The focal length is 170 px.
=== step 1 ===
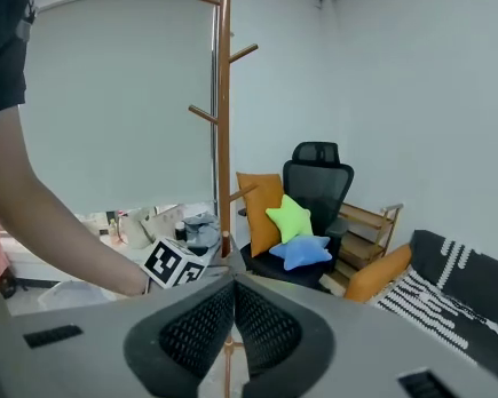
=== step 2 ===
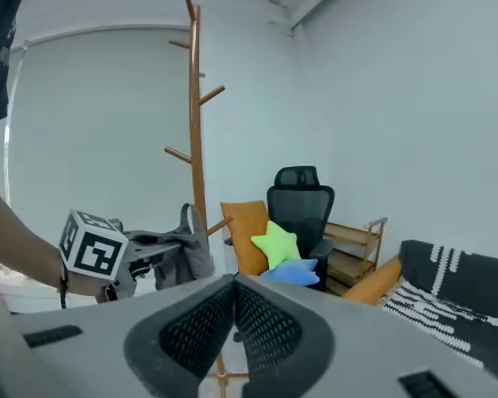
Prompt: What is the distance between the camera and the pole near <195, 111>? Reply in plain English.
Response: It's about 46.4 cm away.

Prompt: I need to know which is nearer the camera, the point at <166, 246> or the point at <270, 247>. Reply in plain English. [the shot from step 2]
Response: The point at <166, 246> is nearer.

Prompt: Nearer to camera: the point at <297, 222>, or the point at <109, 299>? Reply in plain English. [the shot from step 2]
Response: The point at <109, 299>, I think.

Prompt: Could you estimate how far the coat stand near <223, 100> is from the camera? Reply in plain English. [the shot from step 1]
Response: 42.5 cm from the camera.

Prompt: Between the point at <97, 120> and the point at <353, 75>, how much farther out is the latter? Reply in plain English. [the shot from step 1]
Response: By about 22.3 cm.

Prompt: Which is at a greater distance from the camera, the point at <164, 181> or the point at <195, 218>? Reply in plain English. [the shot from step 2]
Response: The point at <164, 181> is the more distant one.

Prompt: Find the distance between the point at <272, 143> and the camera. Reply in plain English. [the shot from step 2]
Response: 151.5 cm or so.

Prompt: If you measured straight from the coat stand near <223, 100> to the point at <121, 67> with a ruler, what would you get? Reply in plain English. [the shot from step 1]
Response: roughly 137.2 cm

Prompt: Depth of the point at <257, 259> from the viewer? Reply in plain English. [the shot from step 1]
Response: Estimated at 106.4 cm.

